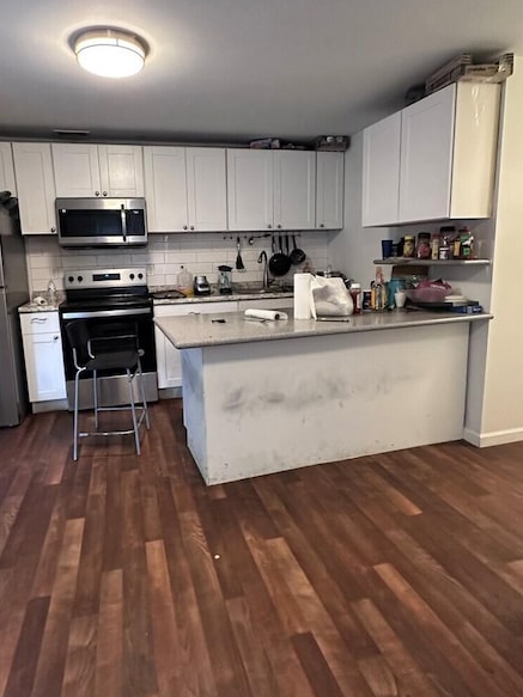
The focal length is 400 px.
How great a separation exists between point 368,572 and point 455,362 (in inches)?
62.8

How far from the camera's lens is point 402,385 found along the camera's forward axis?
273 cm

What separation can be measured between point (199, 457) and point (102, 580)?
0.88 meters

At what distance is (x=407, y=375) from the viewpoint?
2.72 m

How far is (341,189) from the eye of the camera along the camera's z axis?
13.3ft

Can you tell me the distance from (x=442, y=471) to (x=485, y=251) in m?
1.39

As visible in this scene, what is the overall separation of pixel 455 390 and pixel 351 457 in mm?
876

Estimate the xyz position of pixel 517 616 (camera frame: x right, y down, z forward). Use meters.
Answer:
(0.90, 0.95, 1.62)

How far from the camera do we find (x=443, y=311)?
2.76 m

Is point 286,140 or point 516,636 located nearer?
point 516,636

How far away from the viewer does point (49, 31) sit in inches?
66.2

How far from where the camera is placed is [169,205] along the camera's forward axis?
353 cm

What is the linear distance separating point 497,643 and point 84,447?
2.41 metres

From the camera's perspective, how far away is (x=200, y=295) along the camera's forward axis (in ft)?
12.3

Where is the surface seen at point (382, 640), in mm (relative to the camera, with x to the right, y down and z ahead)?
(394, 979, 1488)

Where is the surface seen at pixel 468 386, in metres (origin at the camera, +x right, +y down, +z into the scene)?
(1.39, 0.24, 2.91)

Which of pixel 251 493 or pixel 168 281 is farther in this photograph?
pixel 168 281

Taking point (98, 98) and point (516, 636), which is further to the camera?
point (98, 98)

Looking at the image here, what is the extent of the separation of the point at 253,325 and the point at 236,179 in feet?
6.56

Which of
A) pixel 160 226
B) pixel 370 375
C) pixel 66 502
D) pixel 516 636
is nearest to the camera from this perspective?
pixel 516 636

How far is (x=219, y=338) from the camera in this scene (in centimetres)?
205

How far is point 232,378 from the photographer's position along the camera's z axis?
2249mm

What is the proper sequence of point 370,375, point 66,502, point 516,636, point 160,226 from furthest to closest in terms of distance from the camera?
point 160,226 > point 370,375 > point 66,502 > point 516,636
